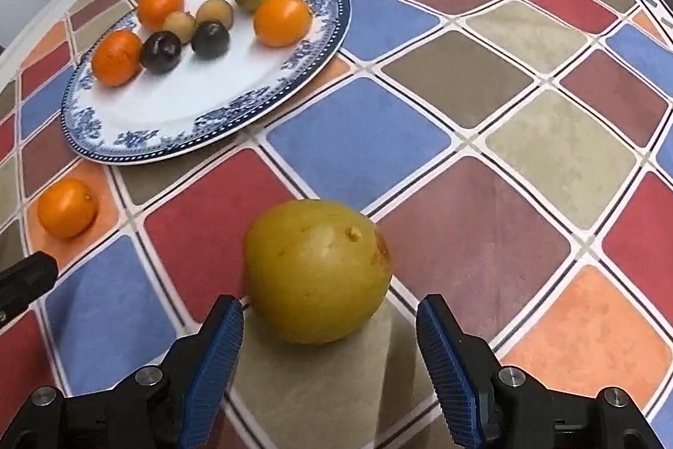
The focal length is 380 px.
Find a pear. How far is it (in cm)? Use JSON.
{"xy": [318, 270], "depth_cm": 10.6}
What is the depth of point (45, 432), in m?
0.050
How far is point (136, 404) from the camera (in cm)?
6.4
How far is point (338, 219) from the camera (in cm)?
11.4
